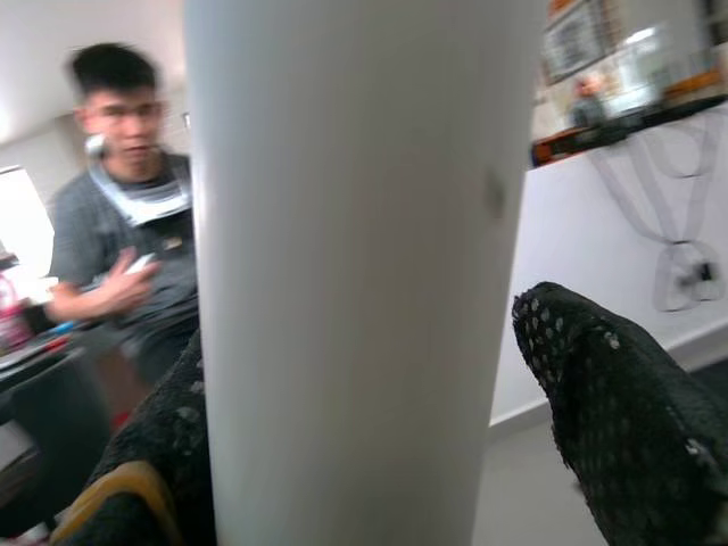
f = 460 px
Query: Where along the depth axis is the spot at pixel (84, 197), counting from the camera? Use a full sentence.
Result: The spot at pixel (84, 197) has a depth from the camera of 1.067 m.
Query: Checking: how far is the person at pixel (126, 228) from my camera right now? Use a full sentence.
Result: The person at pixel (126, 228) has a depth from the camera of 1.105 m.
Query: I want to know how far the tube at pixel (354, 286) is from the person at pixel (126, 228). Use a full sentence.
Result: The person at pixel (126, 228) lies at a distance from the tube at pixel (354, 286) of about 1.208 m.
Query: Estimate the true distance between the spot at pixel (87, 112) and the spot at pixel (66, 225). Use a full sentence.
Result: In the real scene, the spot at pixel (87, 112) and the spot at pixel (66, 225) are separated by 0.268 m, point to point.
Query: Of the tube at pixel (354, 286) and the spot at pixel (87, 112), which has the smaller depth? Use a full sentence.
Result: Looking at the tube at pixel (354, 286) and the spot at pixel (87, 112), what sits nearer the lens is the tube at pixel (354, 286).
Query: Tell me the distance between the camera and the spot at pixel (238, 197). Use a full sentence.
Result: Looking through the camera, the spot at pixel (238, 197) is about 0.056 m away.
